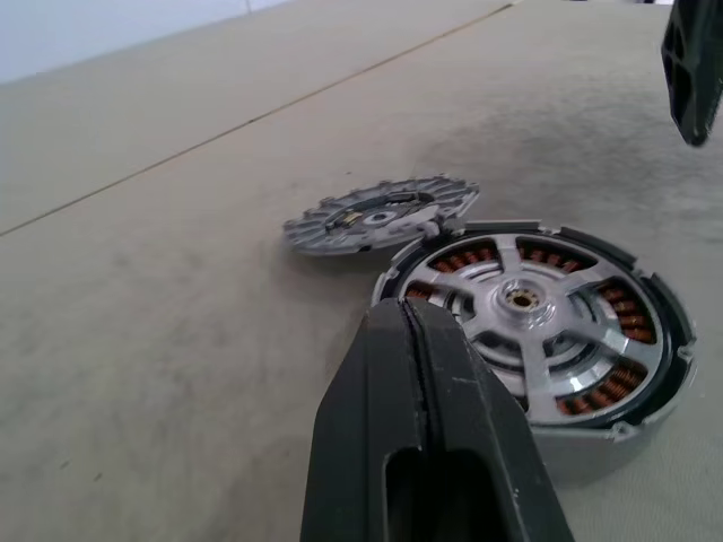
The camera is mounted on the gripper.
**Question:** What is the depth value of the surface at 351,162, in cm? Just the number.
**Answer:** 27.7

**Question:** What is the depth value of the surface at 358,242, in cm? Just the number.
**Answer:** 18.6

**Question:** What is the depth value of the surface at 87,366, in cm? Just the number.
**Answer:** 17.2

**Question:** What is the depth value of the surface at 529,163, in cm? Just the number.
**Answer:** 25.8

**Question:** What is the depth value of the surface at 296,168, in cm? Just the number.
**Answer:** 27.7

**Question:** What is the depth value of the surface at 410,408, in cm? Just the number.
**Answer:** 6.2

